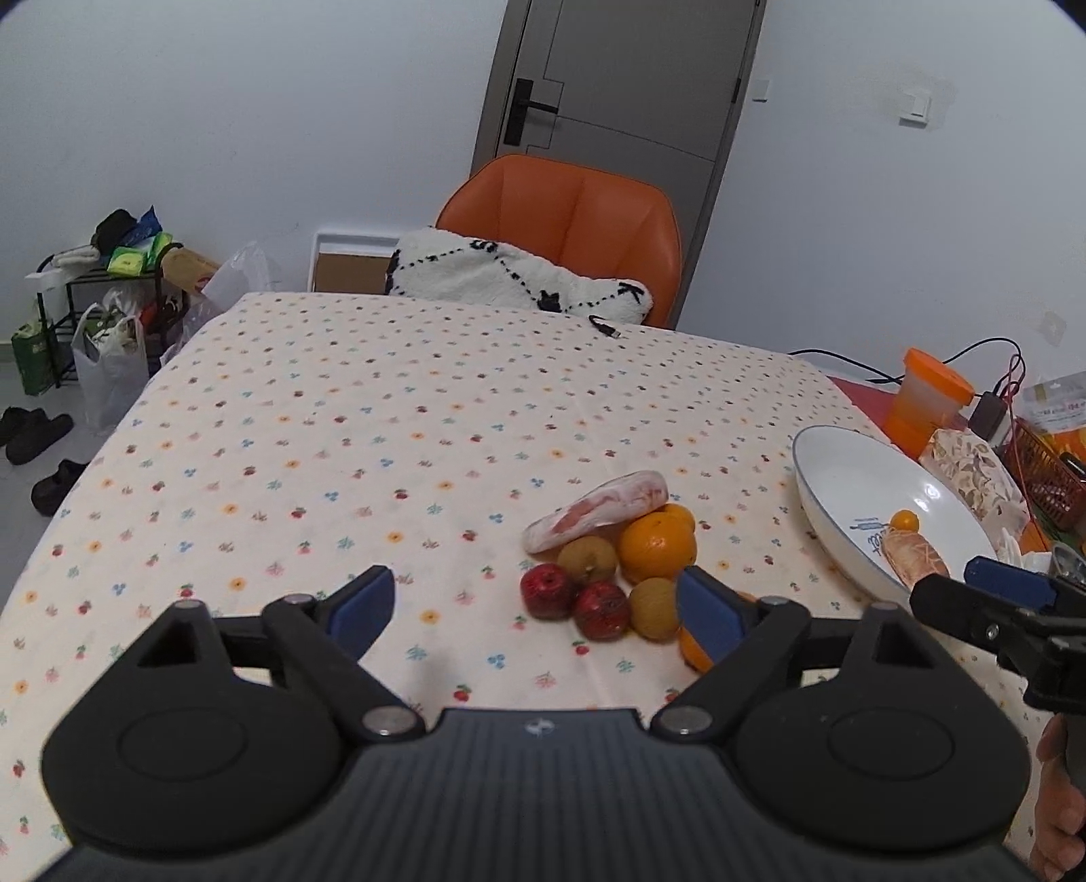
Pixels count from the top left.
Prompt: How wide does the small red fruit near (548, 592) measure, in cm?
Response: 2.4

